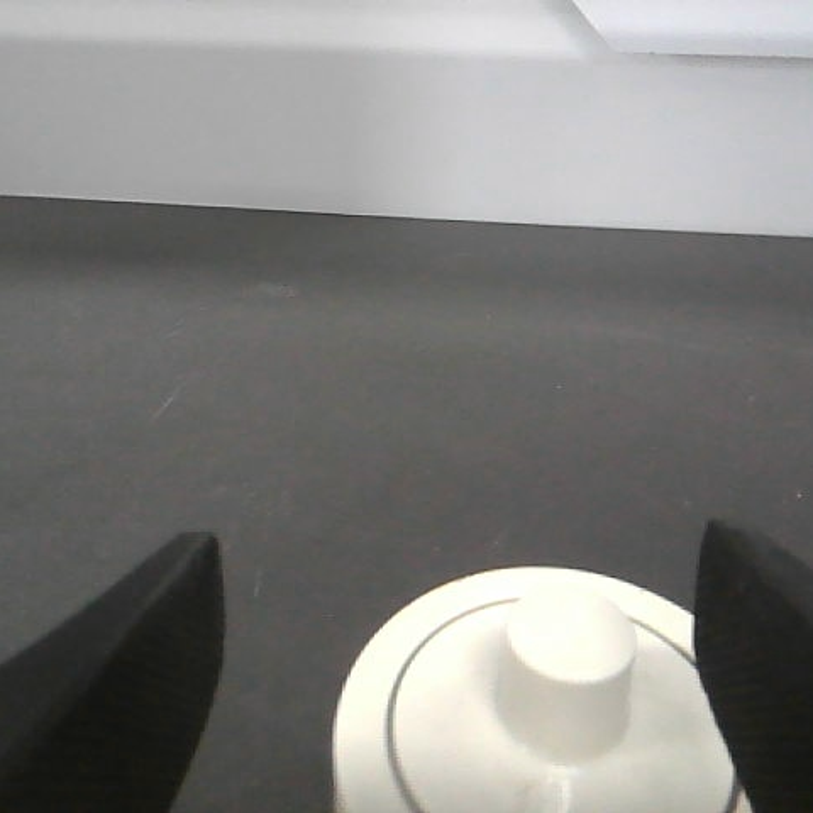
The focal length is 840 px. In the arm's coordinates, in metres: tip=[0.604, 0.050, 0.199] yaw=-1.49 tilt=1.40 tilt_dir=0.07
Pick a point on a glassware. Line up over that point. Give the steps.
Glassware: pixel (542, 713)
Spot straight below the gripper: (446, 770)
Error right in the picture ≈ 0.015 m
Error up in the picture ≈ 0.003 m
Picture right, in the arm's axes = (cos(yaw), sin(yaw)) = (cos(-1.49), sin(-1.49)) = (0.081, -0.997)
Picture up, in the arm's axes = (-sin(yaw), cos(yaw)) = (0.997, 0.081)
Move = error right × picture right + error up × picture up = 0.015 × (0.081, -0.997) + 0.003 × (0.997, 0.081) = (0.004, -0.015) m
Target = tip + move = (0.604, 0.050) + (0.004, -0.015) = (0.608, 0.035) m
Length of the move = √(0.004² + (-0.015)²) = 0.016 m
Already lined up (within 0.02 m)? 0.016 < 0.02, so yes
